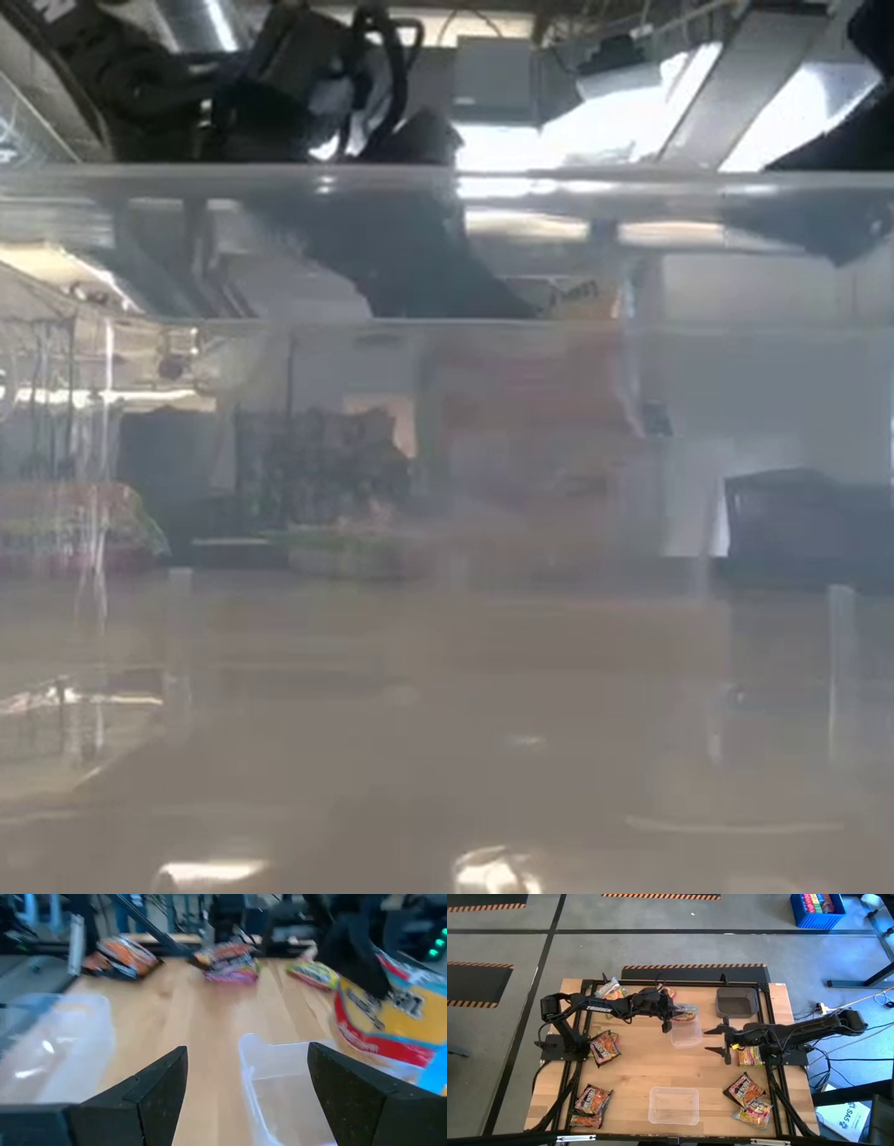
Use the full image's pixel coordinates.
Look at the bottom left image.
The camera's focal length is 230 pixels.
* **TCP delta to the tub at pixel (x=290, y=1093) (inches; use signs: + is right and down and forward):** 3.1, 5.7, 6.0
